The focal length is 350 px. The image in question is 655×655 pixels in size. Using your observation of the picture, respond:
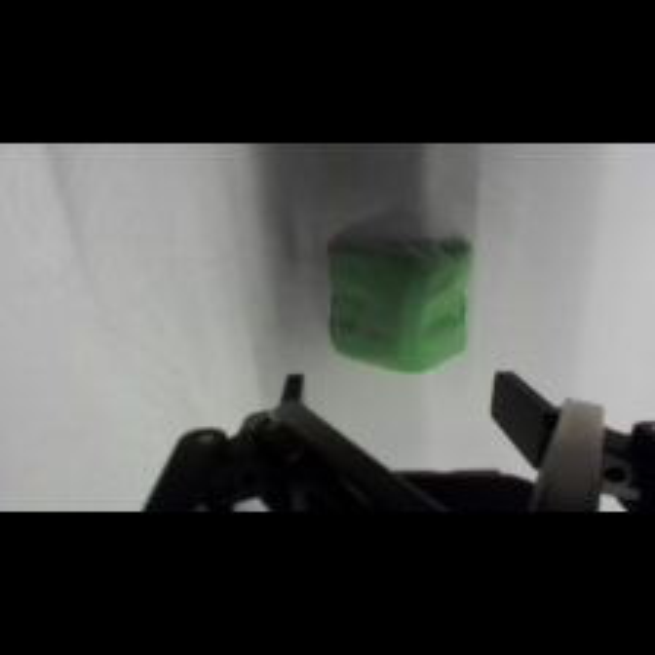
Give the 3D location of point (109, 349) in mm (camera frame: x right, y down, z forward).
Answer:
(-157, 13, 254)

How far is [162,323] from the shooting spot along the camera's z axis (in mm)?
250

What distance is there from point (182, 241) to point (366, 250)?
12.2cm

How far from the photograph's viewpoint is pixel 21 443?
272 millimetres

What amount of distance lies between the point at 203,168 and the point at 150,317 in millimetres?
107

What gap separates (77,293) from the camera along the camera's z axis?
0.241 metres

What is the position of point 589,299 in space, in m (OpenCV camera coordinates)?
(0.192, -0.024, 0.260)

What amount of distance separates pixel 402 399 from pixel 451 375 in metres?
0.042

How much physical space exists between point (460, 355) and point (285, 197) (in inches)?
6.72

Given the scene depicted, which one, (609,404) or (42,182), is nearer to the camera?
(42,182)

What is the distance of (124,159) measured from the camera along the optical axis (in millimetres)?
217

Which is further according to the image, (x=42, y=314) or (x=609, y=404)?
(x=609, y=404)

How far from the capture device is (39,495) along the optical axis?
0.943 ft

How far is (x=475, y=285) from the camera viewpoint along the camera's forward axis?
253mm

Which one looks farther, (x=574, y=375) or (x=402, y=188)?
(x=574, y=375)

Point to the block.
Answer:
(399, 302)

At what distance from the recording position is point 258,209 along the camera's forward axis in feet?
0.755

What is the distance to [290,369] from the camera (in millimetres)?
265
